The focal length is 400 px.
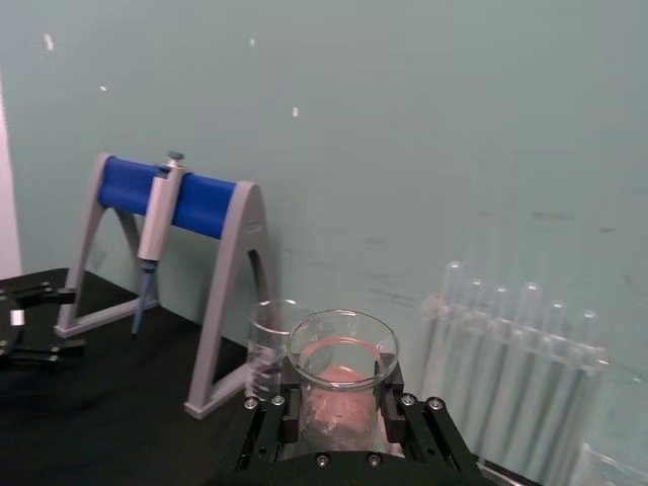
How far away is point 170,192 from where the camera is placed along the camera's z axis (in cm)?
48.2

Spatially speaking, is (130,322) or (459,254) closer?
(459,254)

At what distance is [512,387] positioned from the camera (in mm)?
410

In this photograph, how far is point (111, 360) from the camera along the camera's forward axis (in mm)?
546

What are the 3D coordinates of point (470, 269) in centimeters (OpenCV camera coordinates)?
(15.7, 2.8, 41.9)

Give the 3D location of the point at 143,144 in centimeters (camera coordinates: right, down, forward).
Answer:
(-30.2, -16.8, 67.3)

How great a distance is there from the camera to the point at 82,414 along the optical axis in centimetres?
44.5

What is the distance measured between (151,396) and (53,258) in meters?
0.610

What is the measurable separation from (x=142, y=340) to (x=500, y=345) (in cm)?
50.0

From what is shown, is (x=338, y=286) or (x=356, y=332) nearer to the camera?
(x=356, y=332)

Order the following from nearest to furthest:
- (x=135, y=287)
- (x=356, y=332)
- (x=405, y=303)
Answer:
(x=356, y=332), (x=405, y=303), (x=135, y=287)

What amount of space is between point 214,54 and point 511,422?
1.944 feet

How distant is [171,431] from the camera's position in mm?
436

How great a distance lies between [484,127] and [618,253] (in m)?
0.165

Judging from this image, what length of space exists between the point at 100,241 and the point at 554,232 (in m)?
0.788

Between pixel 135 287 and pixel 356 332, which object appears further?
pixel 135 287

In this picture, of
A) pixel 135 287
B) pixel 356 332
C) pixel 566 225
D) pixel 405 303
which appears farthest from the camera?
pixel 135 287

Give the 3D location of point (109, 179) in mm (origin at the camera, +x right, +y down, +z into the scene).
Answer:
(-304, -91, 569)

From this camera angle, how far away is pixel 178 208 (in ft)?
1.629

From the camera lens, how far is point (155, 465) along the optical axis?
0.392 m

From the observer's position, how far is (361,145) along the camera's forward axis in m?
0.461

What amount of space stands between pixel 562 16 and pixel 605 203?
0.166 metres

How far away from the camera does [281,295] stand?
0.569 metres
